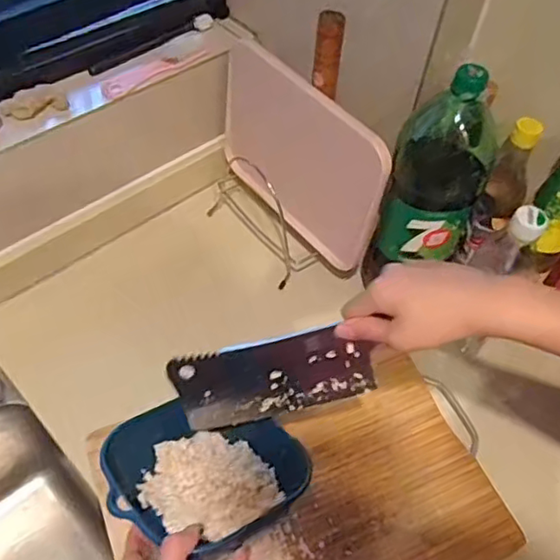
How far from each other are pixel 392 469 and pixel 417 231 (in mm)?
253

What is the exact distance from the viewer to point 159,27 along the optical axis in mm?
863

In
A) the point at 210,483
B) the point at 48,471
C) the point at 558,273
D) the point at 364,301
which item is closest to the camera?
the point at 364,301

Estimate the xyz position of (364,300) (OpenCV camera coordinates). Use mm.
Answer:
(66, 16, 460)

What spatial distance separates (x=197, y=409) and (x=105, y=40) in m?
0.59

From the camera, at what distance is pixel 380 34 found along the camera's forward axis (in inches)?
25.38

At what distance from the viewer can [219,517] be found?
19.65 inches

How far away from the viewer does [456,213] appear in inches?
25.03

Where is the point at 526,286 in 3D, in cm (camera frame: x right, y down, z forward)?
(17.2, 0.5, 41.4)

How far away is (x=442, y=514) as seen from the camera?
0.59 meters

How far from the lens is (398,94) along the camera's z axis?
67.4 cm

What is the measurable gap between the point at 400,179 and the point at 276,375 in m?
0.26

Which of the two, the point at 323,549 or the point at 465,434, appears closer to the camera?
the point at 323,549

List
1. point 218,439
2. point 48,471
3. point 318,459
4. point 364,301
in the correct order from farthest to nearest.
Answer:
point 48,471 → point 318,459 → point 218,439 → point 364,301

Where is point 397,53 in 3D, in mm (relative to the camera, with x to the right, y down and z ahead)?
(128, -247, 646)

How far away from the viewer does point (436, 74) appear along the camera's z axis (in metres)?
0.63

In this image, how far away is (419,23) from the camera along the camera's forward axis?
0.61 m

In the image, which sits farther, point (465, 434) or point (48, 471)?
point (48, 471)

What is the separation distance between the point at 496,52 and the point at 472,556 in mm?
526

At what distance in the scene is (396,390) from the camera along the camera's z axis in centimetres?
66.4

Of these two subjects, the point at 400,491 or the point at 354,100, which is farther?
the point at 354,100

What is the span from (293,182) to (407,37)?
20.6 centimetres

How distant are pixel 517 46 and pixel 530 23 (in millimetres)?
26
